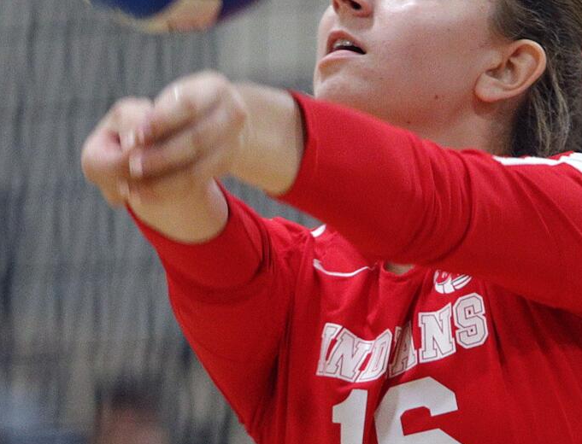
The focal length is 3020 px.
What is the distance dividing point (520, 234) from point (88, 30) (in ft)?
34.5

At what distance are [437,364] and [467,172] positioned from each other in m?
0.62

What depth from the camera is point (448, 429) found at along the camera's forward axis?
11.7ft

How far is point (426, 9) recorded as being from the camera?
12.8 feet

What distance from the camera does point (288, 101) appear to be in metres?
2.82

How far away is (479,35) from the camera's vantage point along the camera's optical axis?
13.1ft

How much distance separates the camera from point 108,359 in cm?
1212

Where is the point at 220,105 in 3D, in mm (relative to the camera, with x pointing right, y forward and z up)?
(-60, 2598, 101)

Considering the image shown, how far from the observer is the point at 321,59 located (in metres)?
3.91

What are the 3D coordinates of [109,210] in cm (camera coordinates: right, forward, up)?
(-77, 1277, 5)

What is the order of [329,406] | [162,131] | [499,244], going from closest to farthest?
[162,131]
[499,244]
[329,406]

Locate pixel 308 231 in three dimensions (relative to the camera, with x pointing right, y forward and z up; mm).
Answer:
(25, 4216, -14)

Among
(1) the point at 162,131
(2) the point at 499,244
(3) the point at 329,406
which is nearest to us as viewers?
(1) the point at 162,131

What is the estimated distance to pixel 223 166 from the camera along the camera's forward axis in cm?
264

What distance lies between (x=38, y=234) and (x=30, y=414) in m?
1.53

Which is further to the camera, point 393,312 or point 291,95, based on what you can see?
point 393,312

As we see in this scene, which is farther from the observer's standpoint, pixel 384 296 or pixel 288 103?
pixel 384 296

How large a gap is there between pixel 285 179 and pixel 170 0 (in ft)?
1.75

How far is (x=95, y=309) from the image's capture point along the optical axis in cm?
1192

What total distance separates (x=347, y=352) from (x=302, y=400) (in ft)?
0.27

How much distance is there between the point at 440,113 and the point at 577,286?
692 mm

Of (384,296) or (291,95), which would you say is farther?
(384,296)

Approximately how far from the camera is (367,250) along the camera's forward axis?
298 centimetres
